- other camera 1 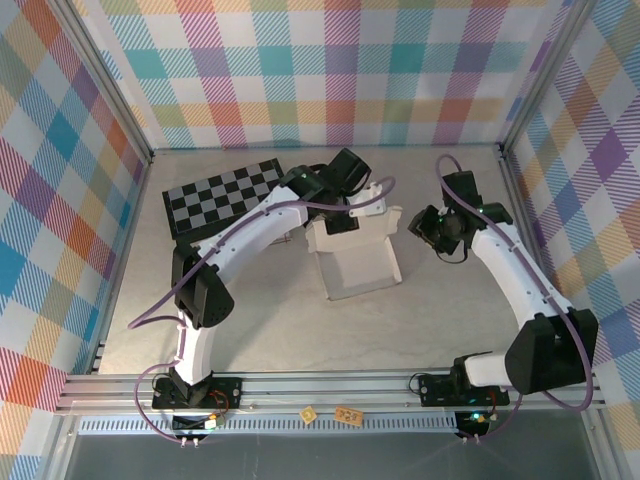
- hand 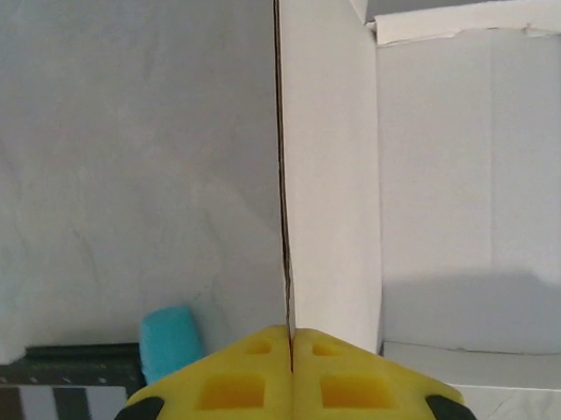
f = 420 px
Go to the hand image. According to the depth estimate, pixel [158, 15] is 325 mm from the camera.
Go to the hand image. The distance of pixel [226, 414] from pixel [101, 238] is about 346 mm.
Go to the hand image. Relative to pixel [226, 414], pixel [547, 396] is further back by 188 mm.
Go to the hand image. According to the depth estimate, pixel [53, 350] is 404 mm from the camera.
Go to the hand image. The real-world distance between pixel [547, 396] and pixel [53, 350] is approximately 406 mm.
